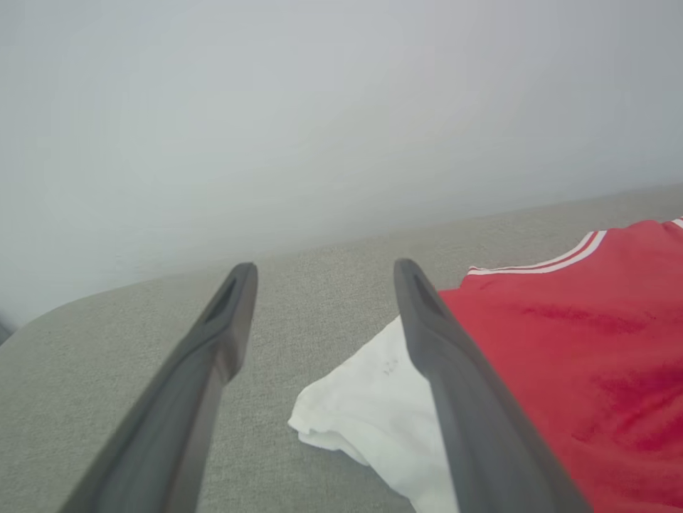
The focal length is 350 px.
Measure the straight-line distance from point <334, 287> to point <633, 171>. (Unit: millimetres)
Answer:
600 millimetres
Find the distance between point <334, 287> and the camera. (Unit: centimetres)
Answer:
33.1 centimetres
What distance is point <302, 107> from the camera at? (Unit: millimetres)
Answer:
466 millimetres
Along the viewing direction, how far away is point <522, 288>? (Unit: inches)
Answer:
10.8 inches
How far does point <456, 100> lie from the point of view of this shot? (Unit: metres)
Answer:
0.486 metres
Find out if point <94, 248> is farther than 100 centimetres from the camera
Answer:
No
